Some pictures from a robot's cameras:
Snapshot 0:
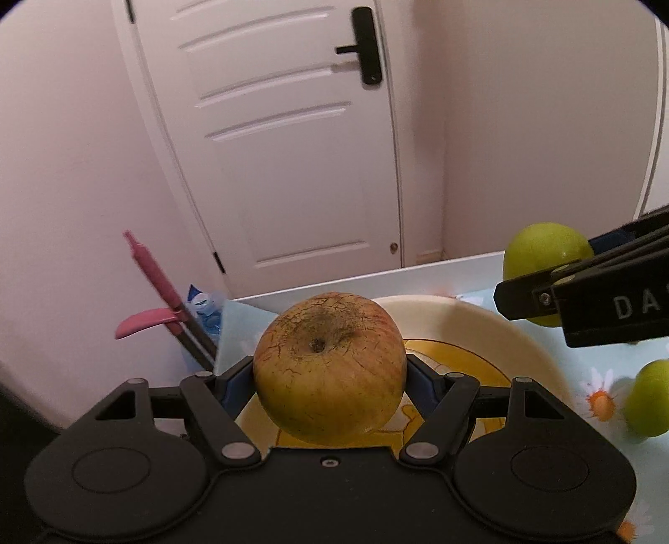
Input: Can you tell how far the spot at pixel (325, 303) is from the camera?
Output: 137 millimetres
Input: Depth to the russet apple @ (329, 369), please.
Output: 113 millimetres
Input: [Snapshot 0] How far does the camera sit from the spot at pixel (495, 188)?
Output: 755 millimetres
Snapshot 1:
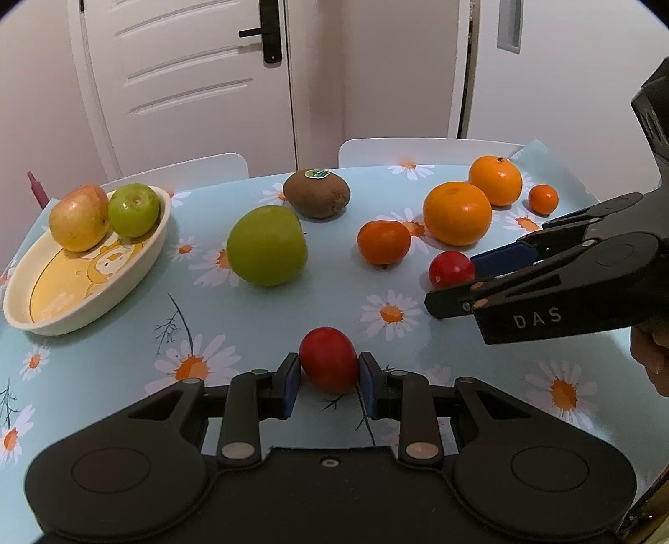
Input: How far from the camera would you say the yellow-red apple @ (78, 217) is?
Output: 219 millimetres
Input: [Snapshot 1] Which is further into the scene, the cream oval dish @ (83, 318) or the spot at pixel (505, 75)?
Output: the spot at pixel (505, 75)
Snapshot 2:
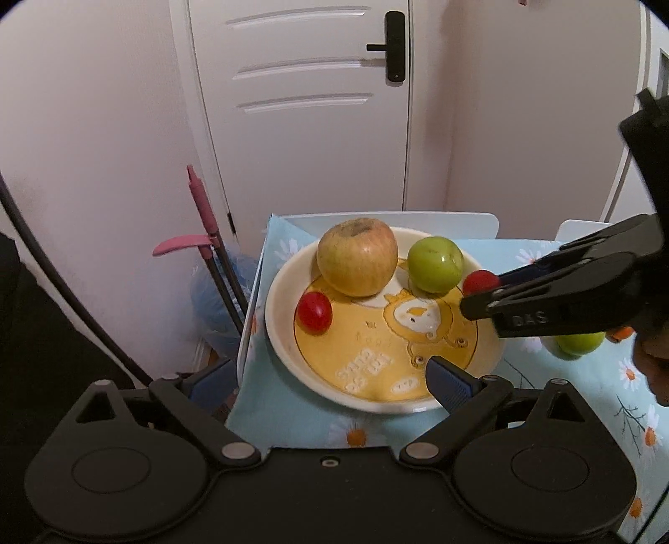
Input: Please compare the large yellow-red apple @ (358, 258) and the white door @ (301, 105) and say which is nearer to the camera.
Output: the large yellow-red apple
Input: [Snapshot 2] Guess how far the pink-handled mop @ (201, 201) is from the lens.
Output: 414 millimetres
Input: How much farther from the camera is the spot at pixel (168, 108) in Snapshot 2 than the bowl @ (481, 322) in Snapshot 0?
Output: 627 millimetres
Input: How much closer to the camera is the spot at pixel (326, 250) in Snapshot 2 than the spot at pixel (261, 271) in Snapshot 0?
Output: 1055 millimetres
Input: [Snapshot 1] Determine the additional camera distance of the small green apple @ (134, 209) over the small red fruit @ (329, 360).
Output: 92 millimetres
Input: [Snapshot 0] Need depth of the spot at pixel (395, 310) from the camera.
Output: 216 millimetres
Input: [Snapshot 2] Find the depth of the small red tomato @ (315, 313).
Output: 250 millimetres
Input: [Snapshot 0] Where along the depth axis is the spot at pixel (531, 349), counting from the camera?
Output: 166 millimetres
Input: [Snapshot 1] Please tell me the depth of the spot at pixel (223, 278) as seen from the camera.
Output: 227 millimetres
